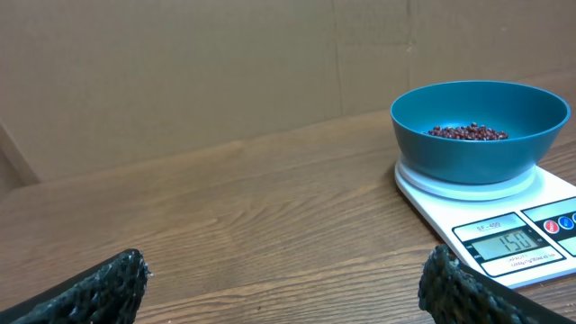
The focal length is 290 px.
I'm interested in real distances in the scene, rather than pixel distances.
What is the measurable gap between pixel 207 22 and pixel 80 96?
27.9 centimetres

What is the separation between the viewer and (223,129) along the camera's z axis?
60.6 cm

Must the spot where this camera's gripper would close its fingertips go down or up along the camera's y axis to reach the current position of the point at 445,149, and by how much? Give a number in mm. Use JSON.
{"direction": "up", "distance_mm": 46}

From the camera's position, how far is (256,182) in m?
0.462

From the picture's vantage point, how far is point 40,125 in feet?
1.840

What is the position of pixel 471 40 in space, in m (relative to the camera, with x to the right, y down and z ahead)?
(0.363, -0.246, 0.579)

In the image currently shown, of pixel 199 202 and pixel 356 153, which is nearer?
pixel 199 202

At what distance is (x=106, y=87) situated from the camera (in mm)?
544

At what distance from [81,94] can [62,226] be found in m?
0.247

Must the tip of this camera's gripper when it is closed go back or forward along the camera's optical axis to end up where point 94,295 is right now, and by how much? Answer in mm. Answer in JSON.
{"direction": "back", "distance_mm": 24}

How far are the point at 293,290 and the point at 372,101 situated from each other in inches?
17.79

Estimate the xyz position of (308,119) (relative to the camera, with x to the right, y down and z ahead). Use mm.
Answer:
(39, -92, 617)

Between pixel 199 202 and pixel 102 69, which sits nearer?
pixel 199 202

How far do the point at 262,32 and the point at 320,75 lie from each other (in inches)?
5.38

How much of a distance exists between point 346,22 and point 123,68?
419 mm

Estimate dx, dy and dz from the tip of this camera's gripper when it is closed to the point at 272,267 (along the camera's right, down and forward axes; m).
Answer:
(-0.017, 0.077, 0.214)

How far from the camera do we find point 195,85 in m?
0.560

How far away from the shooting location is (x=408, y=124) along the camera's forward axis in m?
0.387

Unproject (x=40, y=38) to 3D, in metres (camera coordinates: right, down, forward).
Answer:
(-0.428, -0.214, 0.496)

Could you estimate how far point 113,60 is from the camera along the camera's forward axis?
0.524 meters

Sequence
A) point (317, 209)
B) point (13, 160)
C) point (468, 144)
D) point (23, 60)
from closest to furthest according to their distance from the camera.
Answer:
point (468, 144) → point (317, 209) → point (23, 60) → point (13, 160)

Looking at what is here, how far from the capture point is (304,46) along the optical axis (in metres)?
0.550

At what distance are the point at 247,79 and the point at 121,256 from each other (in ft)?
1.705

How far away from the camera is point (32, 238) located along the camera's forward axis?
0.442 metres

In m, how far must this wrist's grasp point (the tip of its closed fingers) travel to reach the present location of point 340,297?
0.197

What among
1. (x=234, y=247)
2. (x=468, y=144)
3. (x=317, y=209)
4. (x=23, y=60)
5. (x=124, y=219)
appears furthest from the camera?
(x=23, y=60)

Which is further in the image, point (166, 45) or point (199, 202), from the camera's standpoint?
point (166, 45)
